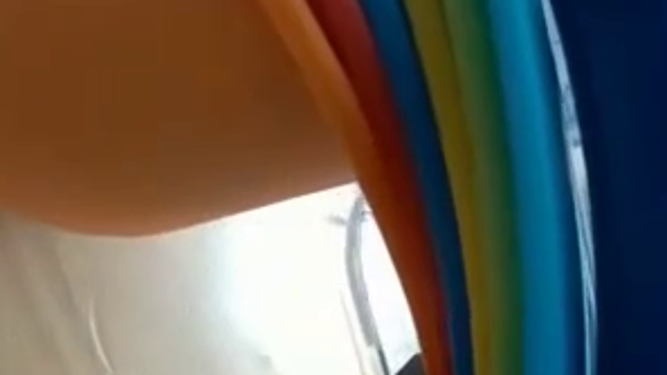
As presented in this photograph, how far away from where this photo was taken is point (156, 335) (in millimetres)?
131

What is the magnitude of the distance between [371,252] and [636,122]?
15.0 cm

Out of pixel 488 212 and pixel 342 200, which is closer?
pixel 488 212

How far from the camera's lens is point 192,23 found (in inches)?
2.87

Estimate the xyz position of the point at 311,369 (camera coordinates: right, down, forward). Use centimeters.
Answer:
(-0.5, 4.2, 16.7)

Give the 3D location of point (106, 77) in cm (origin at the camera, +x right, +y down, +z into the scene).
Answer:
(-2.2, -1.1, 7.7)

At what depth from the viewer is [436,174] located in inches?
2.43

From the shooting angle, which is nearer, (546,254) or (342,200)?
(546,254)

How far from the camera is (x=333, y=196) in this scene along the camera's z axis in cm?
18.7

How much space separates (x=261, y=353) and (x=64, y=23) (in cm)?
9.3

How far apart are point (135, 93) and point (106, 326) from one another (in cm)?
5.8

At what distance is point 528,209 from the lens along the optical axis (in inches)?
2.22

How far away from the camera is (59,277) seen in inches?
4.62

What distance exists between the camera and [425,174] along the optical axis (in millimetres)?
62

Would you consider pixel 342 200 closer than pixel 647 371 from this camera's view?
No

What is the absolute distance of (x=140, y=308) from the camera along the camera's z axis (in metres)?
0.129

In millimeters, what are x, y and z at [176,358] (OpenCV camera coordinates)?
(-28, 31, 134)

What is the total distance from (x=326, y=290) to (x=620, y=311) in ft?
0.413

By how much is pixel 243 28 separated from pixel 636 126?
0.038 metres

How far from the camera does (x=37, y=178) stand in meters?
0.085
